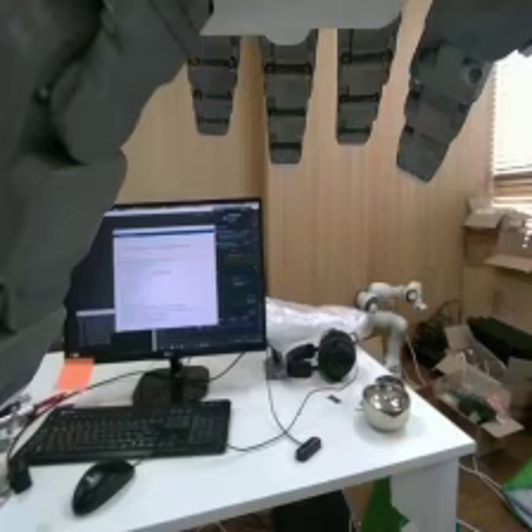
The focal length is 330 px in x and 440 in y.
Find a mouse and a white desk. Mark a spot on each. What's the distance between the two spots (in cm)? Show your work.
Mouse: pixel (103, 485), depth ≈ 58.1 cm
White desk: pixel (355, 452), depth ≈ 68.8 cm
Difference across the image ≈ 48.1 cm
Depth difference = 68.8 - 58.1 = 10.7 cm
Total distance = √(difference across the image² + depth difference²) = √(48.1² + 10.7²) = 49.3 cm
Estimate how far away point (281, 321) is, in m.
1.006
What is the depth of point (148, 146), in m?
2.435
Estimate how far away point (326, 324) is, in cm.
108.5
